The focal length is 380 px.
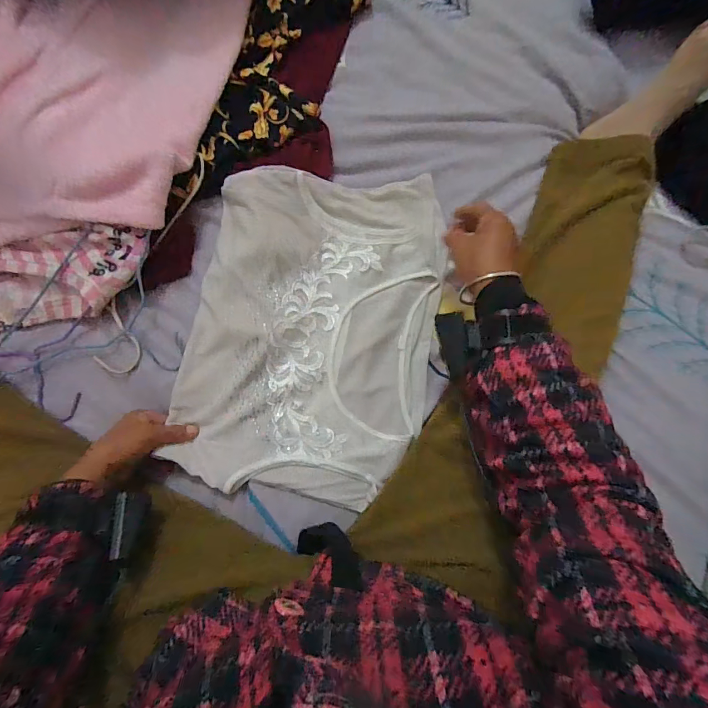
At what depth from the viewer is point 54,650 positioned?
0.953 feet

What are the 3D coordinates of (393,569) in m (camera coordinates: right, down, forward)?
(0.039, 0.218, 0.382)

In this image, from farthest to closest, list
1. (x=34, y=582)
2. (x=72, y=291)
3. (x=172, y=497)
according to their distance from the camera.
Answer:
(x=72, y=291) → (x=172, y=497) → (x=34, y=582)

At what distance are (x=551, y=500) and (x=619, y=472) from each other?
0.056m

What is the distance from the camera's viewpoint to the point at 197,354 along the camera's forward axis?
494 millimetres

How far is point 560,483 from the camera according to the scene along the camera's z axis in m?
0.305

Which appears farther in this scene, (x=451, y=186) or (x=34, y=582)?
(x=451, y=186)

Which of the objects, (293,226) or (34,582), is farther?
(293,226)

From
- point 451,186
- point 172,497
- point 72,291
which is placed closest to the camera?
point 172,497

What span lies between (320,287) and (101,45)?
467mm

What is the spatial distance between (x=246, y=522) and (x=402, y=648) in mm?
281

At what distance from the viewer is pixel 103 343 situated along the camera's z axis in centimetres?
48.7

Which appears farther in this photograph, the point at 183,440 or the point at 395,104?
the point at 395,104

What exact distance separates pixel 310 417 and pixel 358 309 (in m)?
0.156

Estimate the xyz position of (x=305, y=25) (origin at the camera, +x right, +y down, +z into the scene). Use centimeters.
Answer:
(-7.1, -47.1, 56.6)

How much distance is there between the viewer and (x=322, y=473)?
1.537 feet

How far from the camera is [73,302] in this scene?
0.478m

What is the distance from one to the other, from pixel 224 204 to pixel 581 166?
0.478 metres

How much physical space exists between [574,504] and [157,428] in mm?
452

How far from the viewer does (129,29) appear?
1.835ft

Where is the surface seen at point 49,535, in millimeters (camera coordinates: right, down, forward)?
(-282, 169, 336)

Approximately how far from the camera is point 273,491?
46.3 cm

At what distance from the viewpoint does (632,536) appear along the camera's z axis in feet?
0.822
